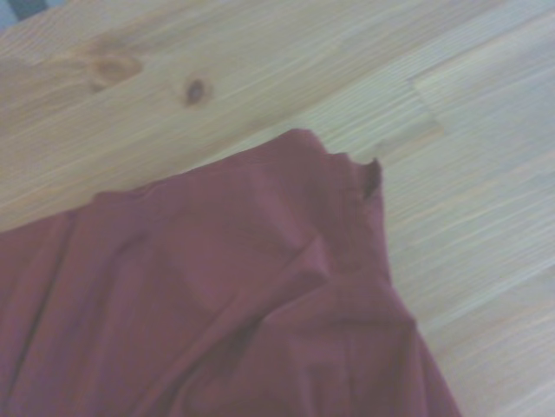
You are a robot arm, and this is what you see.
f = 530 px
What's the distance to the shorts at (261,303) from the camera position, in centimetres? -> 30.1
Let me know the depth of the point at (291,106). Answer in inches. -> 13.6
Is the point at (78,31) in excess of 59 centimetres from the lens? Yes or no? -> No.
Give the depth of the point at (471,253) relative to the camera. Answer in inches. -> 12.0
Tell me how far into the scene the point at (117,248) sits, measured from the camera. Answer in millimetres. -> 320
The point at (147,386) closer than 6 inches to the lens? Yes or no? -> No.
